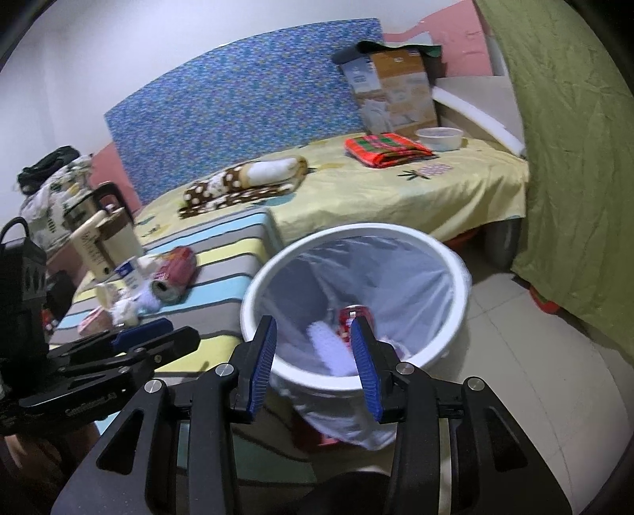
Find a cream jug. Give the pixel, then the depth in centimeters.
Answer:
[103, 233], 40.5 centimeters

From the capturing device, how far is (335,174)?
0.816m

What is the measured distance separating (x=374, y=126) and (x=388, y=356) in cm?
139.7

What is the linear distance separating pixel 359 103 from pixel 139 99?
1436 millimetres

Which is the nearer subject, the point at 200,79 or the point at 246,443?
the point at 246,443

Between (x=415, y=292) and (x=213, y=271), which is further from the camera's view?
(x=213, y=271)

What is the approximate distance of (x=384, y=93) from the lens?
0.899 m

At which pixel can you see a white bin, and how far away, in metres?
(464, 285), 0.203 metres

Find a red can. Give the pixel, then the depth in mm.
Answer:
(175, 274), 308 mm

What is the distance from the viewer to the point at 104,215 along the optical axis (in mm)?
454

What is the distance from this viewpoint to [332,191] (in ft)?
2.271

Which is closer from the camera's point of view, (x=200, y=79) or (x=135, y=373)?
(x=135, y=373)

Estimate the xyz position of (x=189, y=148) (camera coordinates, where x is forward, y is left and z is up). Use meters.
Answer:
(1.314, 0.778, 0.740)

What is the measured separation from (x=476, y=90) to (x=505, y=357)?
3.408ft

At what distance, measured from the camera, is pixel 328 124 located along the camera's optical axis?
4.407ft

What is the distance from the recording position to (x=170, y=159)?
1.327 meters

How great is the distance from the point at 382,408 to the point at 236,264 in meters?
0.323

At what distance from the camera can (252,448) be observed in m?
0.190

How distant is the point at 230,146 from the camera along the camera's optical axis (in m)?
1.354

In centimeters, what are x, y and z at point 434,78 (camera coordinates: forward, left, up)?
(89.5, -66.8, 98.9)
